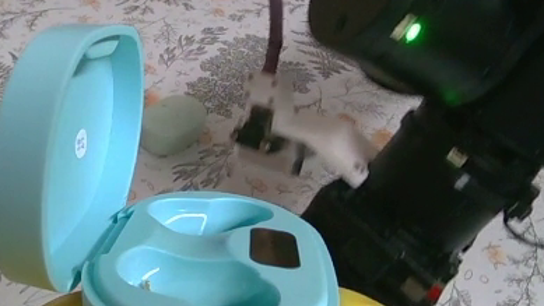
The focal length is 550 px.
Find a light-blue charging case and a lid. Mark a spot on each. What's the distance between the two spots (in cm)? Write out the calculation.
Light-blue charging case: pixel (210, 291), depth ≈ 8.5 cm
Lid: pixel (73, 172), depth ≈ 9.7 cm
Difference across the image ≈ 3.0 cm
Depth difference = 9.7 - 8.5 = 1.2 cm
Distance = √(difference across the image² + depth difference²) = √(3.0² + 1.2²) = 3.2 cm
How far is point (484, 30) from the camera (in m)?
0.186
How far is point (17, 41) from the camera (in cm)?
51.7
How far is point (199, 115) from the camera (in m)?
0.451
